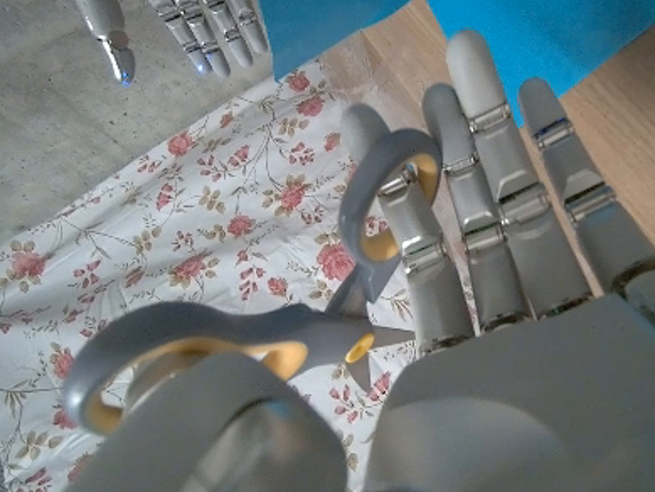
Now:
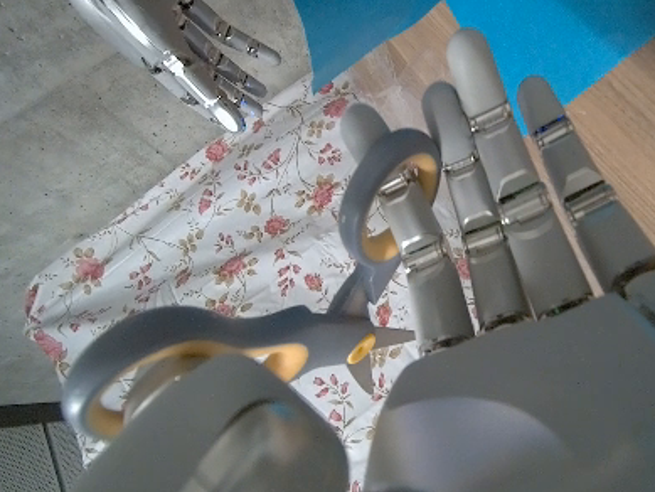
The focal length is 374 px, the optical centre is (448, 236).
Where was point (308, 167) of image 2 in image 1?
[278, 166]
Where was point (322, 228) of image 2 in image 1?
[289, 230]
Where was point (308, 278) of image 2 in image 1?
[273, 283]
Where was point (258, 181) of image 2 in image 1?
[223, 177]
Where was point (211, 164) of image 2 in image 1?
[173, 157]
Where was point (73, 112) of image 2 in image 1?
[17, 92]
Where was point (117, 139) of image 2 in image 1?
[68, 124]
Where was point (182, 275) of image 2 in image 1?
[134, 274]
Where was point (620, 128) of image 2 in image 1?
[601, 134]
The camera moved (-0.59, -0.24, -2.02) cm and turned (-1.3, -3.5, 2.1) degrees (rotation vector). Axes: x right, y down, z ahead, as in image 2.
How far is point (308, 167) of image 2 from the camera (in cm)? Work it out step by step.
Match in image 1: (278, 166)
Lens distortion: small
Without the rotation = (278, 166) rotated by (1.3, 3.5, -2.1) degrees = (302, 165)
Shift in x = 302 - 308 = -6 px, too small to triangulate
Depth ≈ 92.5 cm
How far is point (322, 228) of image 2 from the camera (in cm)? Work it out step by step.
Match in image 1: (289, 230)
Lens distortion: small
Without the rotation = (289, 230) rotated by (1.3, 3.5, -2.1) degrees = (315, 227)
Shift in x = 315 - 322 = -7 px, too small to triangulate
Depth ≈ 86.3 cm
